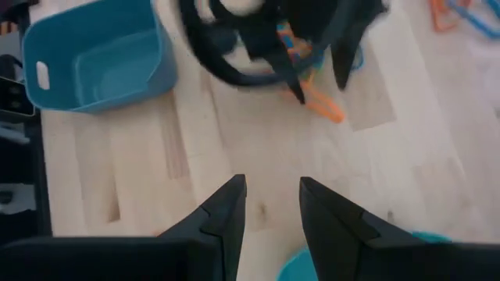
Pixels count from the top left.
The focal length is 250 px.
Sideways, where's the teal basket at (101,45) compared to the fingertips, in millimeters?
About 201 millimeters to the left, I think.
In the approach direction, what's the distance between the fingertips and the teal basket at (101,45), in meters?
Still 0.246 meters.
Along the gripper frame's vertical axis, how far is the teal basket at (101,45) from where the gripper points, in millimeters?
Move 59 millimeters up.
